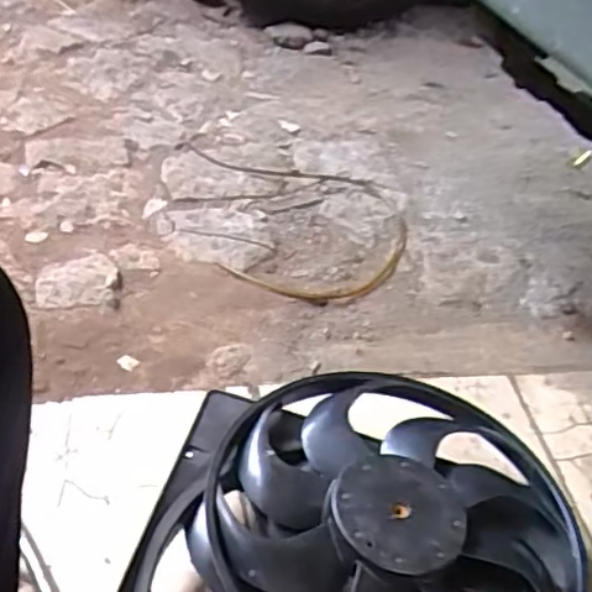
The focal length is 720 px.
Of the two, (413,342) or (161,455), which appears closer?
(161,455)

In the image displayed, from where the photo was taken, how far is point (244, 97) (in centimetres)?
142.2

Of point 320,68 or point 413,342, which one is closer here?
point 413,342

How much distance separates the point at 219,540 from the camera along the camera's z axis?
0.655 meters

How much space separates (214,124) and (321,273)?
16.13 inches

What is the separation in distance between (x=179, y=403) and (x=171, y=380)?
0.130 ft

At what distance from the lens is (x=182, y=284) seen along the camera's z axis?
1056 millimetres

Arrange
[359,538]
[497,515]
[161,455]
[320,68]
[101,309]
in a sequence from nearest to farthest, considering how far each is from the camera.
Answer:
[359,538]
[497,515]
[161,455]
[101,309]
[320,68]

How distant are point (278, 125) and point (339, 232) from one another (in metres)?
0.302

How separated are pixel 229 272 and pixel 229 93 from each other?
0.473 m

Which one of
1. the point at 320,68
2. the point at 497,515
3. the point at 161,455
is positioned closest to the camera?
the point at 497,515

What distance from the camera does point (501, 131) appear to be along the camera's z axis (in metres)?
1.402

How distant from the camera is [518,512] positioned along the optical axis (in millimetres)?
732

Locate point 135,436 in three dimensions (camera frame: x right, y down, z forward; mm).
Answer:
(-196, 172, 845)

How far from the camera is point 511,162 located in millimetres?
1328

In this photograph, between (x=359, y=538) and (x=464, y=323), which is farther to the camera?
(x=464, y=323)

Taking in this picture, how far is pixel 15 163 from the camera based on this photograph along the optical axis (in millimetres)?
1197

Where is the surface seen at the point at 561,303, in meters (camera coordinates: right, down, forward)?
(0.374, 0.016, 1.061)

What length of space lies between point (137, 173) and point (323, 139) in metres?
0.337

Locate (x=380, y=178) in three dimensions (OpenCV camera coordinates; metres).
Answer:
(0.134, -0.186, 1.237)

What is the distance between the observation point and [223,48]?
1538 millimetres

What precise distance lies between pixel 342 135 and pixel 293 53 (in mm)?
308

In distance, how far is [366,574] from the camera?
2.108 feet
